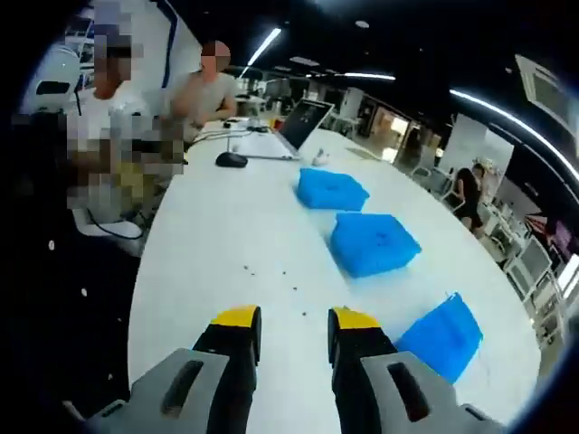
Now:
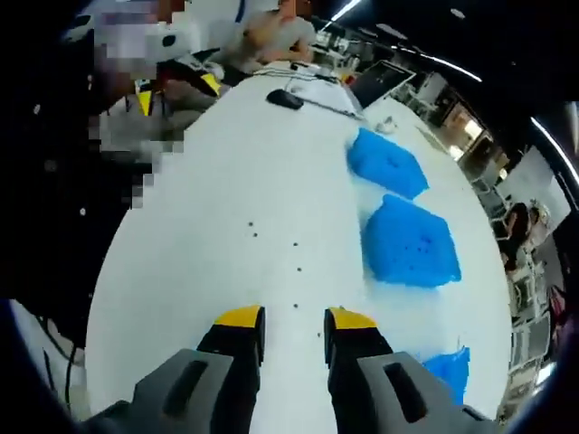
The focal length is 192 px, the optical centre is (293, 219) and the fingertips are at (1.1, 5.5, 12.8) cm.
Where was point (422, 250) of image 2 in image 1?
[381, 244]
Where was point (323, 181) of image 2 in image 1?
[285, 220]
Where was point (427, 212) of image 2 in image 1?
[375, 214]
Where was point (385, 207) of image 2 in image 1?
[340, 223]
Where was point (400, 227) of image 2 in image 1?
[357, 233]
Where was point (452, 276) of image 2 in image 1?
[414, 251]
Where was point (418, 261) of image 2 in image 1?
[381, 253]
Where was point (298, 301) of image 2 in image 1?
[305, 310]
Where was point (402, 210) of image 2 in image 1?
[354, 220]
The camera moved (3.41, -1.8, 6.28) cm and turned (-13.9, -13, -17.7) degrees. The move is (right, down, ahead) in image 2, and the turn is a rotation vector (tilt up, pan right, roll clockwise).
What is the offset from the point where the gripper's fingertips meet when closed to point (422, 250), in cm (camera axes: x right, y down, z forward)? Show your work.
Same point in image 1: (381, 244)
Lens distortion: large, but it has little effect on this depth
Without the rotation = (381, 244) rotated by (13.9, 13, 17.7) degrees = (431, 234)
Parallax in y = 234 - 250 = -16 px
Pixels from centre = 234 - 219 = 15 px
Depth = (focal length * move down - pixels from centre * move ahead) / parallax = (192 * (-1.8) - 15 * 6.28) / (-16) = (-345.6 - 94.2) / (-16) = -439.8 / (-16) = 27.5 cm
Right of the camera ≈ 22.3 cm
Down from the camera ≈ 5.3 cm
From the fingertips = (right, down, depth) - fingertips = (22.3, 5.3, 27.5) - (1.1, 5.5, 12.8) = (21.2, -0.2, 14.7) cm
Between the fingers? no
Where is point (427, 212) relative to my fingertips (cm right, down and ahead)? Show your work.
Same point in image 1: (375, 214)
Lens distortion: too large to triangulate
Depth by eye ≈ 27.0 cm
Right of the camera ≈ 22.9 cm
Down from the camera ≈ -1.2 cm
From the fingertips = (right, down, depth) - fingertips = (22.9, -1.2, 27.0) - (1.1, 5.5, 12.8) = (21.8, -6.7, 14.2) cm
Between the fingers? no
